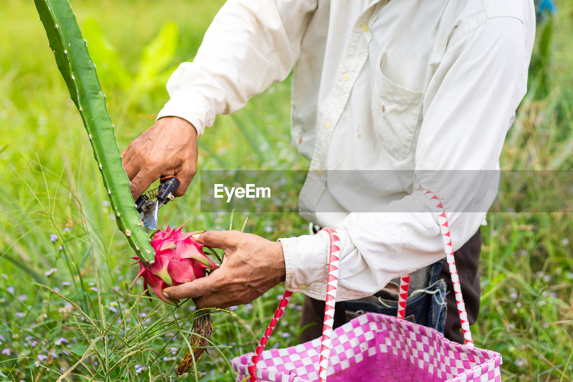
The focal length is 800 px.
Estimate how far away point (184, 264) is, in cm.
110.5
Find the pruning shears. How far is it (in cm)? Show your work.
Location: (156, 200)
Opposite edges: (141, 221), (174, 175)
Size in the image = √((174 - 141)² + (221 - 175)²) = 57 px
Real size ≈ 8.4 cm
Depth = focal length · real size / size in the image = 800 · 8.4 / 57 = 117.9 cm
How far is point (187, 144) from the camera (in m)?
1.23
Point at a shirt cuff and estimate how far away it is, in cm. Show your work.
Location: (306, 263)
Opposite edges: (305, 234), (309, 296)
Size in the image = √((309 - 305)² + (296 - 234)²) = 62 px
Real size ≈ 8.5 cm
Depth = focal length · real size / size in the image = 800 · 8.5 / 62 = 109.7 cm
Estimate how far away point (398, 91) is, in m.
1.24
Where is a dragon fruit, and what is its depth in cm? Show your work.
Location: (173, 261)
Opposite edges: (131, 287), (198, 242)
Size in the image = √((198 - 131)² + (287 - 242)²) = 81 px
Real size ≈ 11.1 cm
Depth = focal length · real size / size in the image = 800 · 11.1 / 81 = 109.6 cm
